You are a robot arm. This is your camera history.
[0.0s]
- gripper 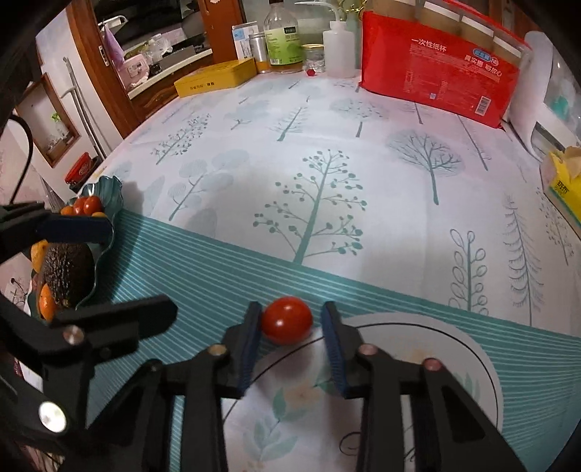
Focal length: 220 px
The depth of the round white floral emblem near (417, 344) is 11 centimetres.
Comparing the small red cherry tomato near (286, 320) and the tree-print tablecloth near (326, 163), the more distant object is the tree-print tablecloth.
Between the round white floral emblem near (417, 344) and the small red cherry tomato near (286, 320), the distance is 8 centimetres.
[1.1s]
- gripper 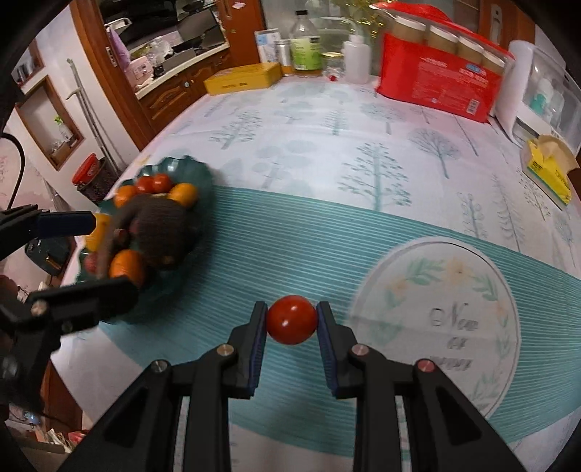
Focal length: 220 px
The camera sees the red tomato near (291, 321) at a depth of 11 centimetres.
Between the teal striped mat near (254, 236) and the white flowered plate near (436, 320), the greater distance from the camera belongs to the teal striped mat.
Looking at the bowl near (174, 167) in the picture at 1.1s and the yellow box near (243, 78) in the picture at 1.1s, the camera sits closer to the bowl.
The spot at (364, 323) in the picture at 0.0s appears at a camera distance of 12 centimetres.
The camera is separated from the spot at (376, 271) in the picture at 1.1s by 18 centimetres.
